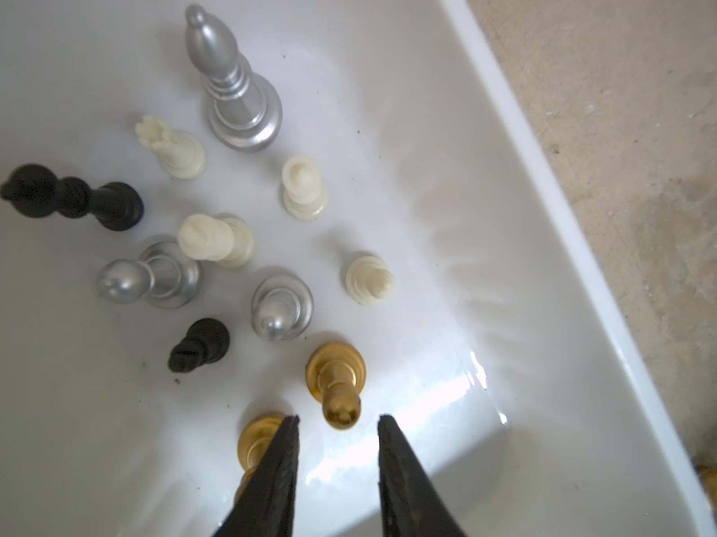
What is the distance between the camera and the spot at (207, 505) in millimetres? 127 millimetres
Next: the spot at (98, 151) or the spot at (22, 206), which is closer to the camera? The spot at (22, 206)
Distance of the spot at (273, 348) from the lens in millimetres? 130 millimetres
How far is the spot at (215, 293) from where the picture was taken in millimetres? 126 millimetres
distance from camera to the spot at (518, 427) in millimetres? 134 millimetres
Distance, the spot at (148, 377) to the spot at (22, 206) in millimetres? 75 millimetres
